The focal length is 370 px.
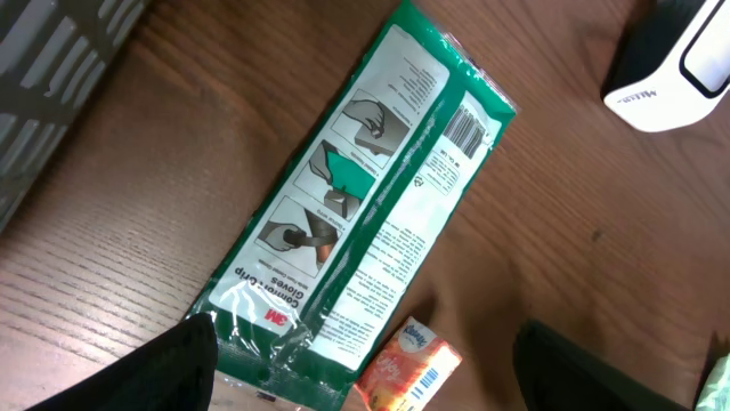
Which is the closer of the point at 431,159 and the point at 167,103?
the point at 167,103

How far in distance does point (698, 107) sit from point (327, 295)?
1.284 ft

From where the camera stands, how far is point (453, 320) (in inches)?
13.17

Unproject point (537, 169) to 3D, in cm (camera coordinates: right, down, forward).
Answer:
(16.5, -3.6, 35.8)

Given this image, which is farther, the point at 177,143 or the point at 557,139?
the point at 557,139

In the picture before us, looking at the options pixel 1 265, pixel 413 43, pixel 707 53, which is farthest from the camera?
pixel 707 53

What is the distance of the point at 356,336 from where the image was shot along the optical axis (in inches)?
11.36

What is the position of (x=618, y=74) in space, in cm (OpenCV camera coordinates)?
(25.6, -13.4, 37.4)

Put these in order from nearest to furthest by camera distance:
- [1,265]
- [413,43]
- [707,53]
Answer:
[1,265] → [413,43] → [707,53]

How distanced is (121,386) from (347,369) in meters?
0.252

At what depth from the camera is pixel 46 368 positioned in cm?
22.3

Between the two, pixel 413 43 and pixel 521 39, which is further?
pixel 521 39

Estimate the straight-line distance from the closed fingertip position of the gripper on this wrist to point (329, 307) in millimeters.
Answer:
186

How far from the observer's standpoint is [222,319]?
0.250m

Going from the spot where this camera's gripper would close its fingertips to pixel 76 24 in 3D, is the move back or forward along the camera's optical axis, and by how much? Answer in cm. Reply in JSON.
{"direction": "forward", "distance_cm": 4.7}

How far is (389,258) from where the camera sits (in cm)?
29.2

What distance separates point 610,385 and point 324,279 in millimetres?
222

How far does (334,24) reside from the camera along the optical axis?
0.273 metres

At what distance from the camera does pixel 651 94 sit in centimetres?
34.9

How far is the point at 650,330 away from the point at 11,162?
60.2 centimetres

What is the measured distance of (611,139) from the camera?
1.298 ft

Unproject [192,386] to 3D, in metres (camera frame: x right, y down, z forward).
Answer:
(-0.040, 0.041, 0.084)

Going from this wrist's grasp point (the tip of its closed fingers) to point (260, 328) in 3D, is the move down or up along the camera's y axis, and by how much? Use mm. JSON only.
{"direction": "down", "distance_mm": 52}

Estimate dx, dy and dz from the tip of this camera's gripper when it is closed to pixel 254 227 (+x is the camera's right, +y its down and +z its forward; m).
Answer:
(-0.076, -0.019, 0.157)

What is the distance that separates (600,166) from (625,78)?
0.089 metres

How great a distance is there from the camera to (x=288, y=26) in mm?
260

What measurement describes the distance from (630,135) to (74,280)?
0.519m
